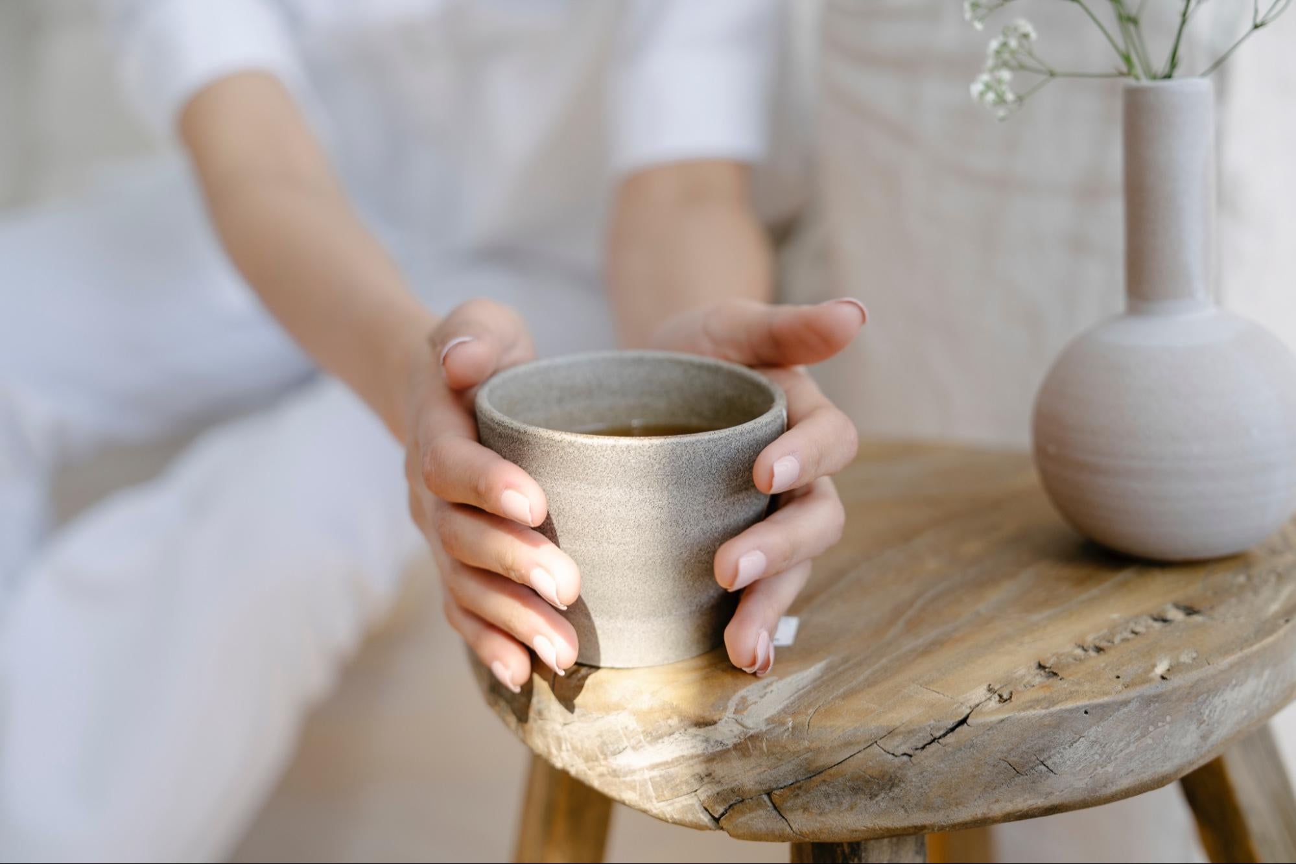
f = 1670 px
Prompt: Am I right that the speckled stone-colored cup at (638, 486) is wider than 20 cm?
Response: No

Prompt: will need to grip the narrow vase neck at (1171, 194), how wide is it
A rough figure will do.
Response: 3 cm wide.

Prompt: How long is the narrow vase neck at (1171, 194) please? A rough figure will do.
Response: That's around 7 cm.

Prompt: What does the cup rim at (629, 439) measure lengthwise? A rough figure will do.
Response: My estimate is 9 cm.

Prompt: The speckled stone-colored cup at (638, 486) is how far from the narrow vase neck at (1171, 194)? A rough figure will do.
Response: approx 19 cm

